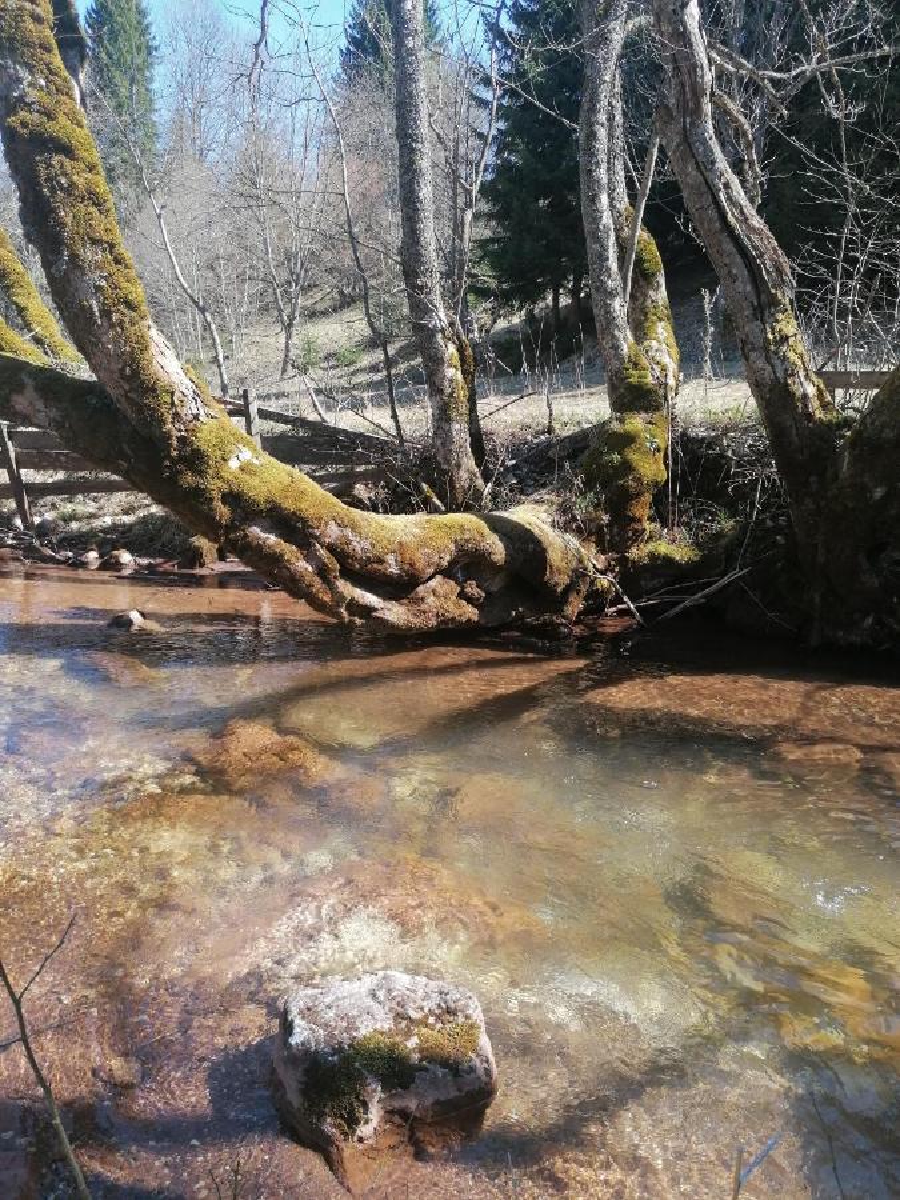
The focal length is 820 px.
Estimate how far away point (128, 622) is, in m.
8.406
